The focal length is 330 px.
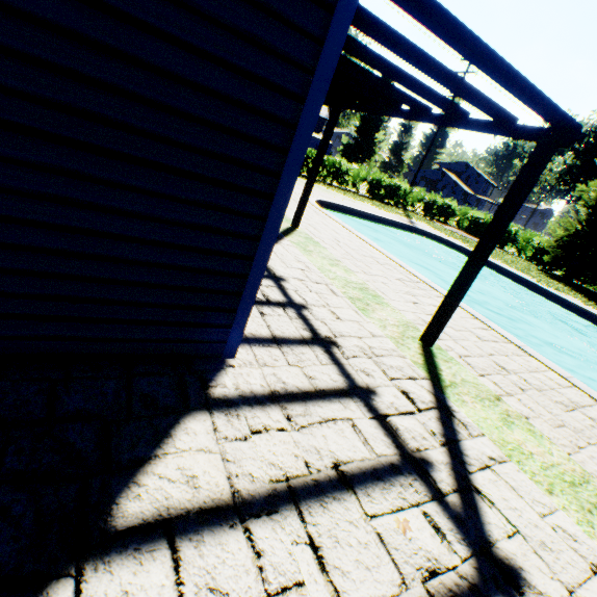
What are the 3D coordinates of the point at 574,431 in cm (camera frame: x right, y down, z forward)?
(343, 165, 427)

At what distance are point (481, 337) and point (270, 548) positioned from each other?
5552 millimetres

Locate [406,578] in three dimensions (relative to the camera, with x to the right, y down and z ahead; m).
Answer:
(0.61, 1.60, 1.97)

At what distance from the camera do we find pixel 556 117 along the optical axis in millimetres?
3640

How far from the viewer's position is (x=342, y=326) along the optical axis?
4530 mm

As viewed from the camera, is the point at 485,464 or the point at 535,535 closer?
the point at 535,535

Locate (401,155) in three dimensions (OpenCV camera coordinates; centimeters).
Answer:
(2095, -2913, 6739)

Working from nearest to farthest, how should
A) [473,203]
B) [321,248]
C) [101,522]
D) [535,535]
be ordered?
[101,522], [535,535], [321,248], [473,203]

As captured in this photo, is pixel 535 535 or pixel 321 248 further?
pixel 321 248

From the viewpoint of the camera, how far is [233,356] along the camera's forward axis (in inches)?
121

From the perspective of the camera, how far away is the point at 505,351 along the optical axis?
597 cm

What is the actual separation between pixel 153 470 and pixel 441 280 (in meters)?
19.5

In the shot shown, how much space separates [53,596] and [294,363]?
230 cm

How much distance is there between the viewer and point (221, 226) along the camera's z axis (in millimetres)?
2385

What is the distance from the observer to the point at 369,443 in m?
2.80

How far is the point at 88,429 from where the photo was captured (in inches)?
80.3

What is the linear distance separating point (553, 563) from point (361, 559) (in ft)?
5.08

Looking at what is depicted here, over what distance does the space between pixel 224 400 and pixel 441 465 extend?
1.91 metres

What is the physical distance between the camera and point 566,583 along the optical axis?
2.32 m

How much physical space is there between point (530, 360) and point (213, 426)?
19.5 feet

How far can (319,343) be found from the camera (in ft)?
12.8

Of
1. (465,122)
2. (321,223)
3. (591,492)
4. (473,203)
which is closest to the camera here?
(591,492)

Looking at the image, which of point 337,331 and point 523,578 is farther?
point 337,331
